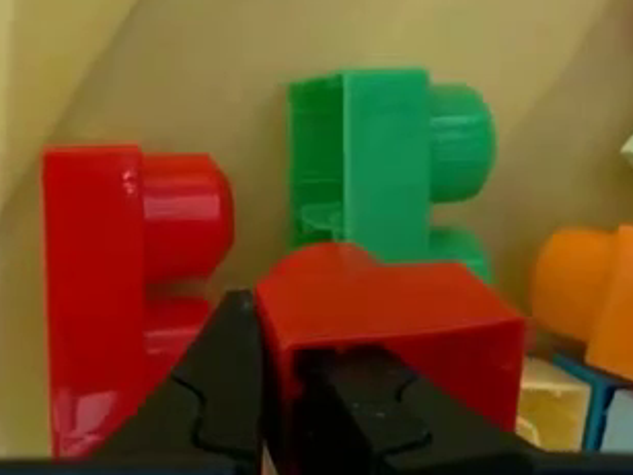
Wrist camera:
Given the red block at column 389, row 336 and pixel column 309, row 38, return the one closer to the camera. The red block at column 389, row 336 is nearer.
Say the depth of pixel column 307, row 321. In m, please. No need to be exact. I'd say 0.09 meters.
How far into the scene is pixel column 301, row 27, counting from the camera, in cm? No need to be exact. It's 16 centimeters away.
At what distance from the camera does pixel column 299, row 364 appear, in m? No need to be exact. That's 0.08 meters.
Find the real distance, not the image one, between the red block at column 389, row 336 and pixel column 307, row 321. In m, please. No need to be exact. roughly 0.01 meters
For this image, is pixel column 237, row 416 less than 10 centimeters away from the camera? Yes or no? Yes.
